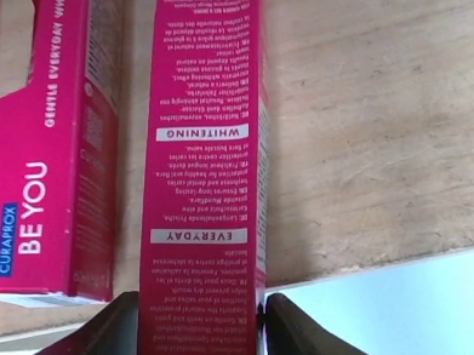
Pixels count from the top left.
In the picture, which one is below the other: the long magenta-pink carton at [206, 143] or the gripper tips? The gripper tips.
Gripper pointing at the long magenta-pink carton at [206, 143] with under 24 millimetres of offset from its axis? Nope.
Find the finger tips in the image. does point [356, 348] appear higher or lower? Lower.
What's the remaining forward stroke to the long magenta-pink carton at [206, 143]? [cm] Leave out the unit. 2.5
